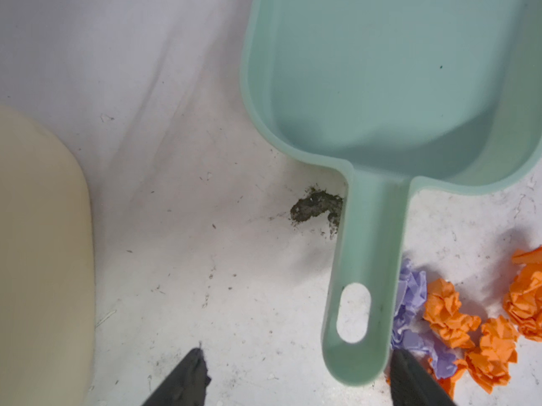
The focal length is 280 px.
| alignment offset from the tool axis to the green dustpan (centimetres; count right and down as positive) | +5, -8 |
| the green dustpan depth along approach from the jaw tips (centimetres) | 10 |
